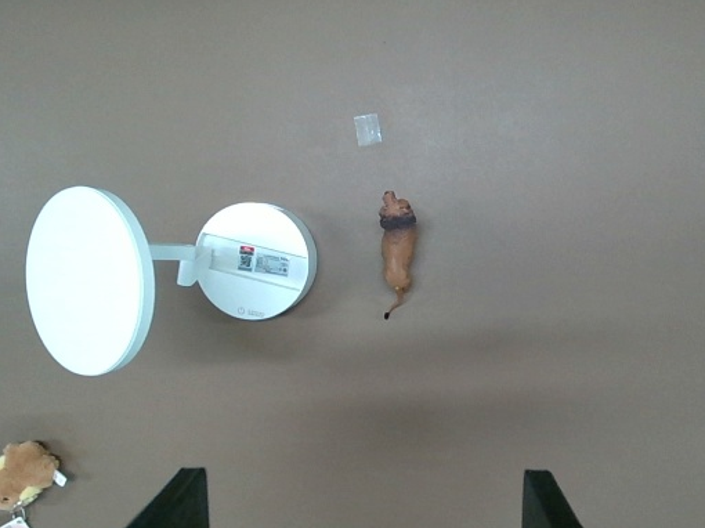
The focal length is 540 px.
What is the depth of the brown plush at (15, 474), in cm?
59.2
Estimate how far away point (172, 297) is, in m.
0.576
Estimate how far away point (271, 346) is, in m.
0.575
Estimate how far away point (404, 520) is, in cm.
58.6
